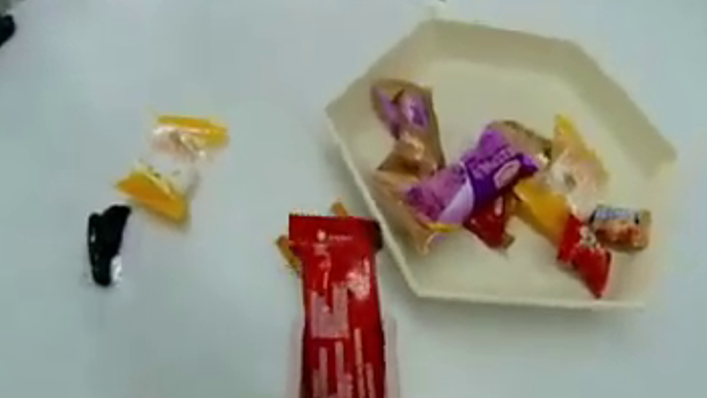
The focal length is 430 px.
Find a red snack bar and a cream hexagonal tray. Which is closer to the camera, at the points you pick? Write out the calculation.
Red snack bar: pixel (344, 362), depth ≈ 12.1 cm
Cream hexagonal tray: pixel (487, 73), depth ≈ 27.9 cm
Compare the depths: 12.1 < 27.9
Closer to the camera: red snack bar
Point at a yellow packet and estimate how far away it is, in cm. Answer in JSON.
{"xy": [160, 180], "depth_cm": 22.8}
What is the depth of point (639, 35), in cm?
32.1
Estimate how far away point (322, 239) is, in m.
0.144
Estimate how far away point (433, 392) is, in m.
0.184
